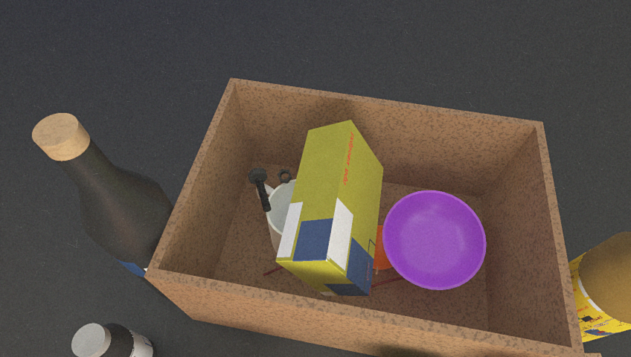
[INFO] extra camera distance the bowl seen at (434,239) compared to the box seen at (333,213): 13cm
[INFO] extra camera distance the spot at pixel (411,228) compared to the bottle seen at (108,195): 18cm
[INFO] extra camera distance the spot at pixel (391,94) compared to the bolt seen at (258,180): 22cm
